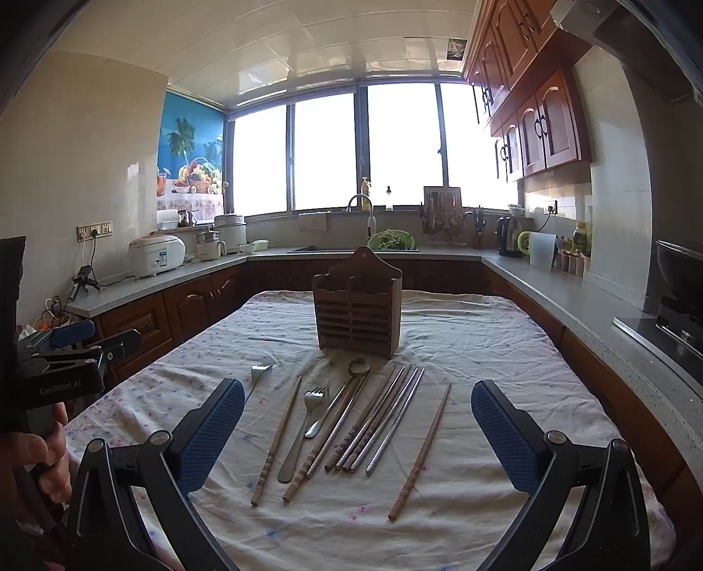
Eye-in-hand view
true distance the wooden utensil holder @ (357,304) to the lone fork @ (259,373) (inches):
8
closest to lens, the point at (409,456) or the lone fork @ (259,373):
point at (409,456)
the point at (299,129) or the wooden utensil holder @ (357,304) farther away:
point at (299,129)
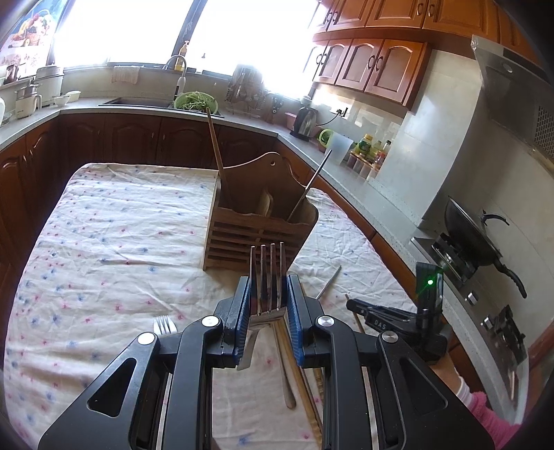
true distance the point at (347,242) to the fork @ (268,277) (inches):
19
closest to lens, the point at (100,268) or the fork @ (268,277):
fork @ (268,277)
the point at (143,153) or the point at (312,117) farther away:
point at (312,117)
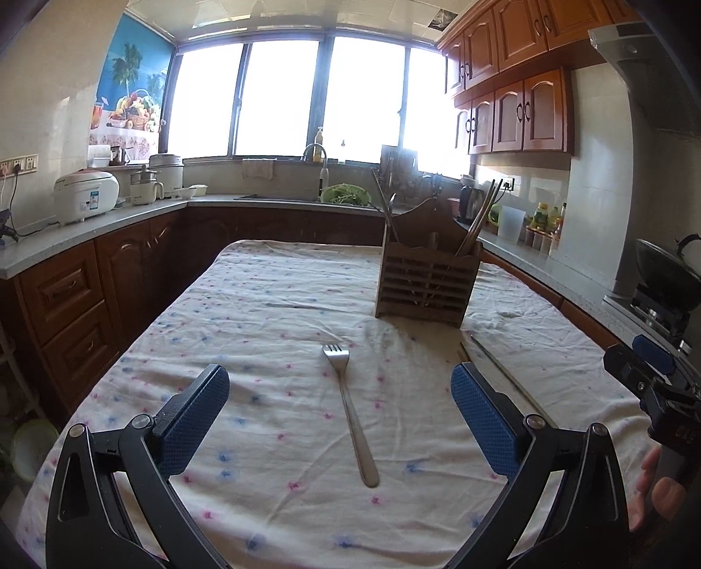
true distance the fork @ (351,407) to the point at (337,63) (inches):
93
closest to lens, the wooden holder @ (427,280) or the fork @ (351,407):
fork
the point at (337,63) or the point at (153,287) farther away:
point at (337,63)
